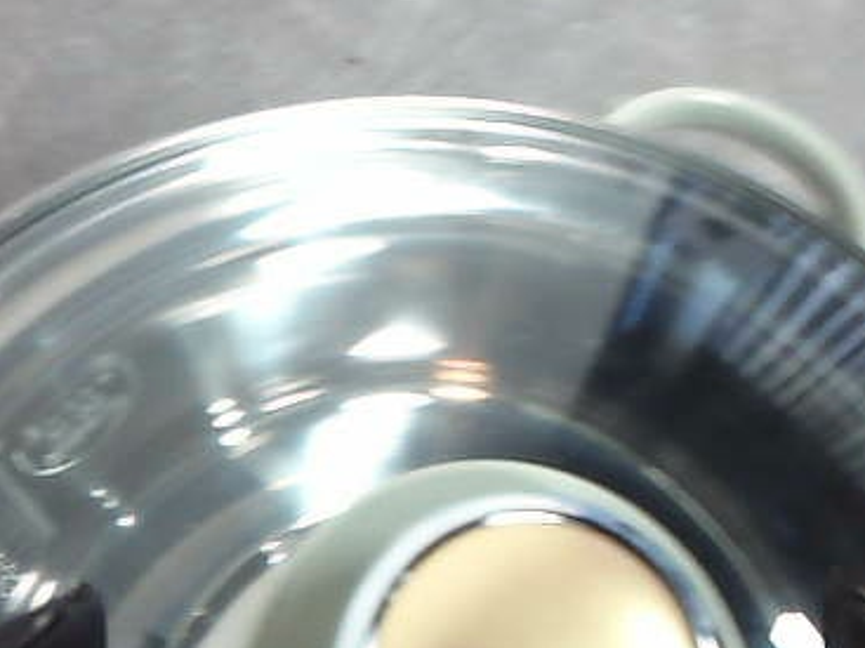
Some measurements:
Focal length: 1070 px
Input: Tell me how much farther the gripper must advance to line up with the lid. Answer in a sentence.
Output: Ignoring sideways offset, the lid is ahead of the fingertips along the gripper's pointing direction by 9.1 cm.
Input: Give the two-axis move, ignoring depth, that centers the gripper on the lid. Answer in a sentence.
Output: The alignment correction needed for the lid in the end effector's frame is 3.9 cm to the left and 1.3 cm up.
